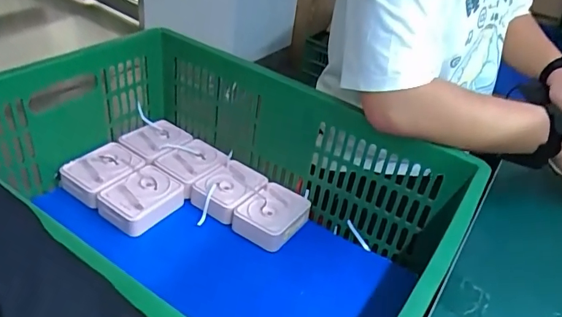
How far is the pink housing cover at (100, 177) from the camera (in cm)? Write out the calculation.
Endpoints: (70, 194), (124, 147)
Physical size ~ 13.1 cm
Apparent size = sqrt((124 - 70)**2 + (194 - 147)**2) = 72 px
Focal length ~ 460 px
Depth = focal length * physical size / apparent size = 460 * 13.1 / 72 = 83.7 cm
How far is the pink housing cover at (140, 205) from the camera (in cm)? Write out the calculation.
Endpoints: (108, 221), (172, 177)
Physical size ~ 13.5 cm
Apparent size = sqrt((172 - 108)**2 + (221 - 177)**2) = 78 px
Depth = focal length * physical size / apparent size = 460 * 13.5 / 78 = 79.6 cm
